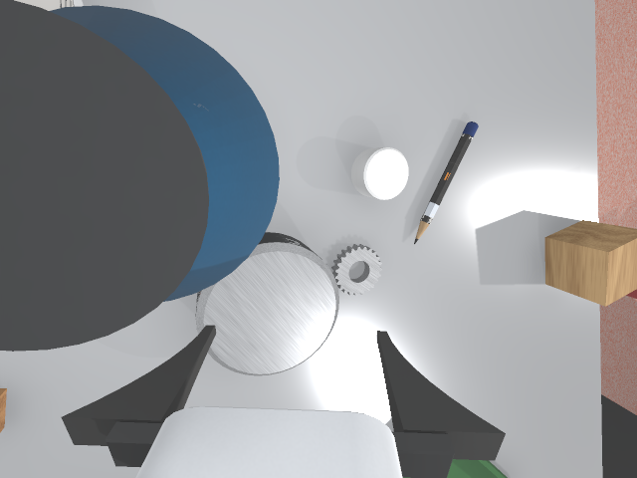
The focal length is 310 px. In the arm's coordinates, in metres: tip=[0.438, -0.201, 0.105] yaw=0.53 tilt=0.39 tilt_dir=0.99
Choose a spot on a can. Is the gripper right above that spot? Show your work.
Can: at (270, 308)
Where the gripper would land: (274, 290)
Gap right in the image ≈ -0.003 m
Gap up in the image ≈ -0.011 m
Image right, in the arm's axes = (cos(yaw), sin(yaw)) = (cos(0.53), sin(0.53)) = (0.863, 0.506)
Image up, in the arm's axes = (-sin(yaw), cos(yaw)) = (-0.506, 0.863)
Move = gap right * image right + gap up * image up = -0.003 * (0.863, 0.506) + (-0.011) * (-0.506, 0.863) = (0.003, -0.011) m
Target = tip + move = (0.438, -0.201) + (0.003, -0.011) = (0.441, -0.212) m
Distance to move = sqrt(0.003^2 + (-0.011)^2) = 0.011 m
Lined up (within 0.02 m)? 0.011 < 0.02, so yes
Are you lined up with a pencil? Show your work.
Pencil: at (447, 177)
Where the gripper would land: (274, 290)
Gap right in the image ≈ 0.135 m
Gap up in the image ≈ 0.062 m
Image right, in the arm's axes = (cos(yaw), sin(yaw)) = (cos(0.53), sin(0.53)) = (0.863, 0.506)
Image up, in the arm's axes = (-sin(yaw), cos(yaw)) = (-0.506, 0.863)
Move = gap right * image right + gap up * image up = 0.135 * (0.863, 0.506) + 0.062 * (-0.506, 0.863) = (0.085, 0.122) m
Target = tip + move = (0.438, -0.201) + (0.085, 0.122) = (0.523, -0.079) m
Distance to move = sqrt(0.085^2 + 0.122^2) = 0.149 m
Lined up (within 0.02 m)? 0.149 >= 0.02, so no
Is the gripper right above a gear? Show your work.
Gear: at (347, 263)
Where the gripper would land: (274, 290)
Gap right in the image ≈ 0.057 m
Gap up in the image ≈ 0.002 m
Image right, in the arm's axes = (cos(yaw), sin(yaw)) = (cos(0.53), sin(0.53)) = (0.863, 0.506)
Image up, in the arm's axes = (-sin(yaw), cos(yaw)) = (-0.506, 0.863)
Move = gap right * image right + gap up * image up = 0.057 * (0.863, 0.506) + 0.002 * (-0.506, 0.863) = (0.048, 0.031) m
Target = tip + move = (0.438, -0.201) + (0.048, 0.031) = (0.486, -0.170) m
Distance to move = sqrt(0.048^2 + 0.031^2) = 0.057 m
Lined up (within 0.02 m)? 0.057 >= 0.02, so no
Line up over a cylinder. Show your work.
Cylinder: at (380, 172)
Where the gripper would land: (274, 290)
Gap right in the image ≈ 0.071 m
Gap up in the image ≈ 0.065 m
Image right, in the arm's axes = (cos(yaw), sin(yaw)) = (cos(0.53), sin(0.53)) = (0.863, 0.506)
Image up, in the arm's axes = (-sin(yaw), cos(yaw)) = (-0.506, 0.863)
Move = gap right * image right + gap up * image up = 0.071 * (0.863, 0.506) + 0.065 * (-0.506, 0.863) = (0.028, 0.092) m
Target = tip + move = (0.438, -0.201) + (0.028, 0.092) = (0.466, -0.109) m
Distance to move = sqrt(0.028^2 + 0.092^2) = 0.096 m
Lined up already (within 0.02 m)? 0.096 >= 0.02, so no
